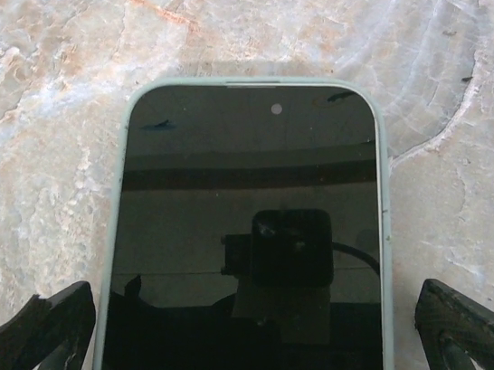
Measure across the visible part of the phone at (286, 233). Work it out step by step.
Physical span ≈ 7.2 cm
Edges: (111, 233), (388, 233)
Apparent span = 388 - 111 = 277 px
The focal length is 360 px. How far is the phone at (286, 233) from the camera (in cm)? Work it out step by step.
Depth = focal length · physical span / apparent span = 360 · 7.2 / 277 = 9.4 cm
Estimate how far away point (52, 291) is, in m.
0.104
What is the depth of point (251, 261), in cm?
9.1
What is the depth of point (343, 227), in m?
0.091
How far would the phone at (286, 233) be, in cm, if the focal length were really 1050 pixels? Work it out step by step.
Depth = focal length · physical span / apparent span = 1050 · 7.2 / 277 = 27.3 cm
